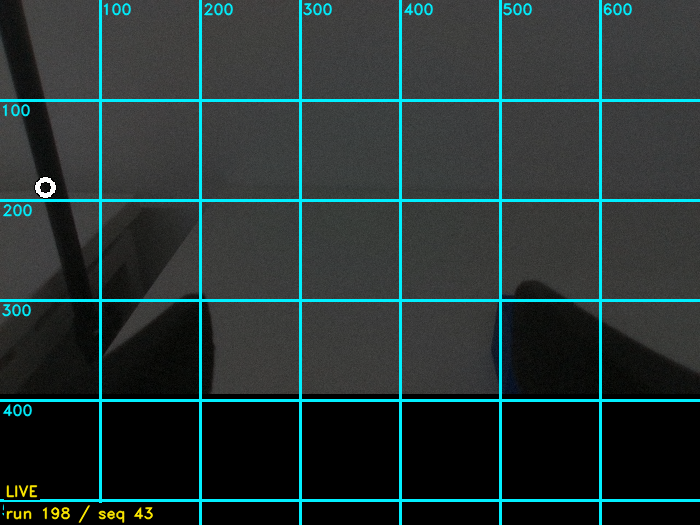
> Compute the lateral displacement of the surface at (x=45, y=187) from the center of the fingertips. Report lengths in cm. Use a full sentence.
Centering the tool tip on the surface at (x=45, y=187) calls for a sideways translation of 26.0 cm to the left.
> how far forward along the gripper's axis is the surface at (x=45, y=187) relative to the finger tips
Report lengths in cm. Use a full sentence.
The forward distance from the fingertips along the gripper's pointing direction to the surface at (x=45, y=187) is 29.5 cm.
